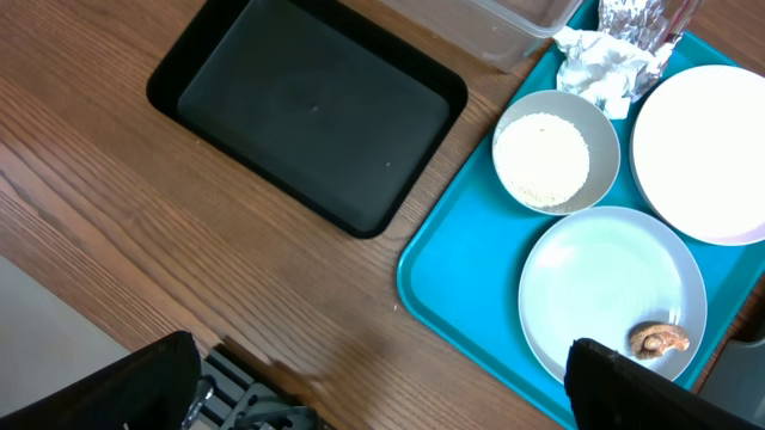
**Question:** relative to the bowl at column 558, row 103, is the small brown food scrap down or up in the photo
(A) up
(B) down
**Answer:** B

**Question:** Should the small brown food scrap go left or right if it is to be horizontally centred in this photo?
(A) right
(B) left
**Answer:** B

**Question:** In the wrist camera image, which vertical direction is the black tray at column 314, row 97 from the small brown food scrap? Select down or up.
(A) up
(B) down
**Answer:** A

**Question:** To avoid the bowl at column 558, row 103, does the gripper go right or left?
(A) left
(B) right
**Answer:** A

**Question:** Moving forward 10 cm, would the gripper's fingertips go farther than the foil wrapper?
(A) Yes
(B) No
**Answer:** B

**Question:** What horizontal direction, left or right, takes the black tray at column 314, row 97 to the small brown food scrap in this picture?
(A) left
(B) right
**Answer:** B

